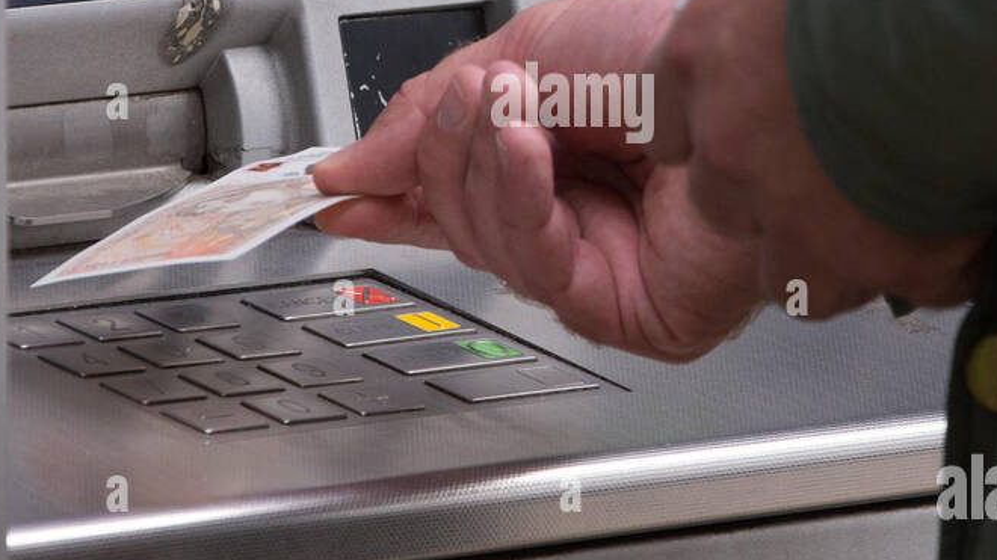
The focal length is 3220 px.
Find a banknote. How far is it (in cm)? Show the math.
Pixel: (207, 222)
Edges: (35, 286), (349, 195)
Size in the image = sqrt((349 - 35)^2 + (286 - 195)^2) = 327 px
Actual size ≈ 9.8 cm
Distance from the camera = focal length * actual size / size in the image = 3220 * 9.8 / 327 = 96.5 cm
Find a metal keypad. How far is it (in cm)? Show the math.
Pixel: (290, 360)
Edges: (8, 341), (597, 384)
Size in the image = sqrt((597 - 8)^2 + (384 - 341)^2) = 591 px
Actual size ≈ 17.3 cm
Distance from the camera = focal length * actual size / size in the image = 3220 * 17.3 / 591 = 94.3 cm
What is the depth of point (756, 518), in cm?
87.3
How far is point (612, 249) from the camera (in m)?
0.932
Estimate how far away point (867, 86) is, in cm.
66.4
